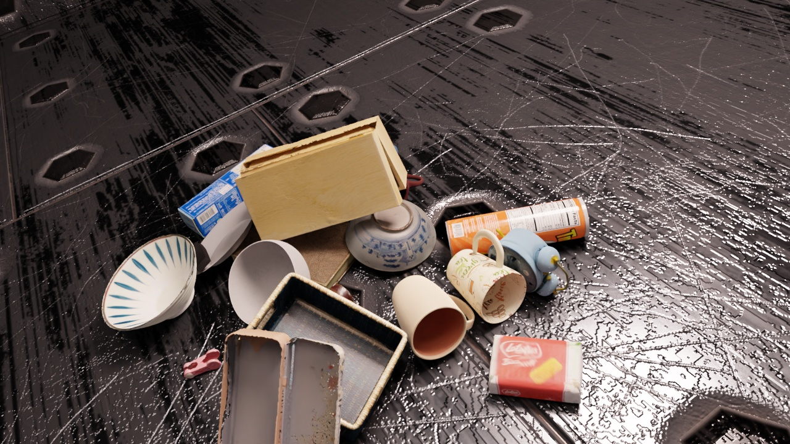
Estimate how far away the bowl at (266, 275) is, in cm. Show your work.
Edges: (231, 304), (301, 253)
Actual span: about 13.4 cm
Span in the image = sqrt((301 - 231)^2 + (304 - 253)^2) = 87 px
Focal length: about 570 px
Depth = focal length * actual span / span in the image = 570 * 13.4 / 87 = 87.8 cm
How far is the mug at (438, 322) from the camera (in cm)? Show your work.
Edges: (392, 292), (463, 339)
Actual span: about 11.9 cm
Span in the image = sqrt((463 - 392)^2 + (339 - 292)^2) = 85 px
Depth = focal length * actual span / span in the image = 570 * 11.9 / 85 = 79.8 cm
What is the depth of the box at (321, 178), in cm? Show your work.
Edges: (245, 205), (399, 156)
Actual span: about 26.0 cm
Span in the image = sqrt((399 - 245)^2 + (205 - 156)^2) = 162 px
Depth = focal length * actual span / span in the image = 570 * 26.0 / 162 = 91.5 cm
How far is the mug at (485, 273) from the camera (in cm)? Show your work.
Edges: (461, 249), (514, 313)
Actual span: about 11.8 cm
Span in the image = sqrt((514 - 461)^2 + (313 - 249)^2) = 83 px
Depth = focal length * actual span / span in the image = 570 * 11.8 / 83 = 81.0 cm
